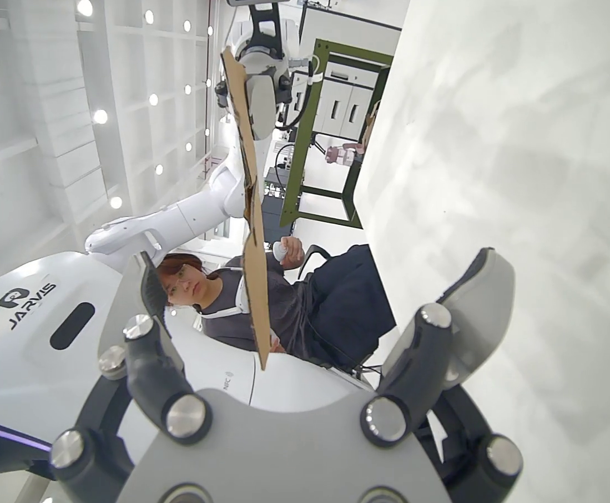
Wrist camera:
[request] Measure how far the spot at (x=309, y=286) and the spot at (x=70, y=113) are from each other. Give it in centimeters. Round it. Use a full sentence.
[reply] The segment joining the spot at (x=309, y=286) and the spot at (x=70, y=113) has a length of 501 cm.
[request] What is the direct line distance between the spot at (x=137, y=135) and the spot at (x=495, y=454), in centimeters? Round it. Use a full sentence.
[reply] In the real scene, the spot at (x=137, y=135) and the spot at (x=495, y=454) are separated by 627 cm, point to point.
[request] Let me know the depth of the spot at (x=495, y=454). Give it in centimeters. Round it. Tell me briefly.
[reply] The spot at (x=495, y=454) sits 6 cm from the camera.
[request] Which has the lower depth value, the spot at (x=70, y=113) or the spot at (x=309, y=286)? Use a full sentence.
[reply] Of the spot at (x=70, y=113) and the spot at (x=309, y=286), the shallower in depth is the spot at (x=309, y=286).
